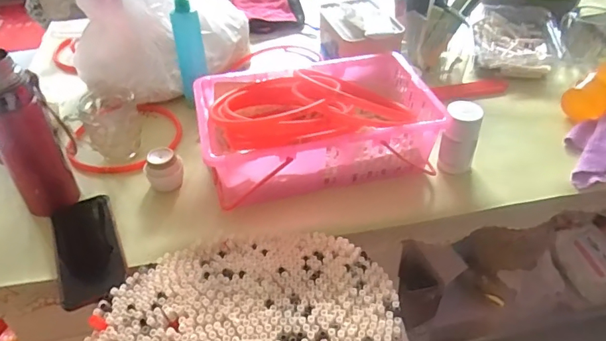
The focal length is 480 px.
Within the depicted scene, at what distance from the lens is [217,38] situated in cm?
86.8

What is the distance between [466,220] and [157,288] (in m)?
0.41

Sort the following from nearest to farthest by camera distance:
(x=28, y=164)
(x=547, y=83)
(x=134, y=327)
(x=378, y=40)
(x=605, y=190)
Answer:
(x=134, y=327) < (x=28, y=164) < (x=605, y=190) < (x=378, y=40) < (x=547, y=83)

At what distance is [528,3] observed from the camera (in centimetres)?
104.7

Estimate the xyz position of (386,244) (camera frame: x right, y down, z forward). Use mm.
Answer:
(112, 99, 651)

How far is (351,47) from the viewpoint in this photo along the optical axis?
2.739 ft

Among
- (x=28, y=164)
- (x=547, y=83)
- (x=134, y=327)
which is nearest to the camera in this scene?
(x=134, y=327)

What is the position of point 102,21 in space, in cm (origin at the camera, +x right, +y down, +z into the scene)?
(-34.3, -25.4, 82.8)

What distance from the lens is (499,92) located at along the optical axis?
0.88m

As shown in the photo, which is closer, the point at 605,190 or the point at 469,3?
the point at 605,190

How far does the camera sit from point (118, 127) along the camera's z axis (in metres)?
0.70

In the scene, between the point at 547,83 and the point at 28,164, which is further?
the point at 547,83

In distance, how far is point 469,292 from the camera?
958 mm

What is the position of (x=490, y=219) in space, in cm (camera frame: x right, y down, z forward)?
(25.7, 6.8, 66.5)

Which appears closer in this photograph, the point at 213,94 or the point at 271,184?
the point at 271,184

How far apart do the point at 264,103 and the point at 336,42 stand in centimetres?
23.3

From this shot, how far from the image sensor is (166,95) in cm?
84.0

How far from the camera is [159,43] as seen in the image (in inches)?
33.28

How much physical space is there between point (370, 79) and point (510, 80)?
29.0 cm

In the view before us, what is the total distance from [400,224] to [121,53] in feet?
1.84

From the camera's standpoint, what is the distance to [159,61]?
0.85m

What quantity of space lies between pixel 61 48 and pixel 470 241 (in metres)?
0.94

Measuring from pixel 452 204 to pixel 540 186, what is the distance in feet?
0.42
